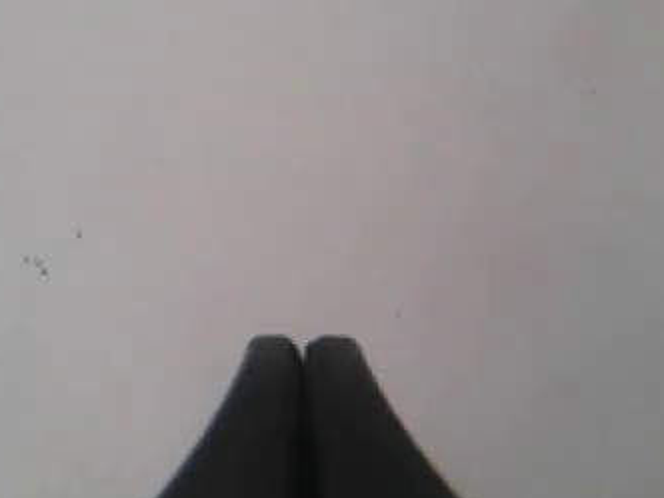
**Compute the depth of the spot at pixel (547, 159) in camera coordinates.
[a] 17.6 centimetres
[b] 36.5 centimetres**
[b]

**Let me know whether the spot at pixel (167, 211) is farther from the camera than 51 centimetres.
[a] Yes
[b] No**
[b]

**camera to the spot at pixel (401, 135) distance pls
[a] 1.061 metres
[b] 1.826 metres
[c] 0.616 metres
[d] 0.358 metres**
[d]

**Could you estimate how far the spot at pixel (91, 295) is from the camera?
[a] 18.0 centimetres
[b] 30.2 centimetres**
[b]

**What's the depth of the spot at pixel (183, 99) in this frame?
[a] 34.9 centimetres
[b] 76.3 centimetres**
[a]

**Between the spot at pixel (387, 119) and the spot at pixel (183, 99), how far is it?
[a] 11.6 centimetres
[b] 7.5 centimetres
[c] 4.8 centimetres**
[b]

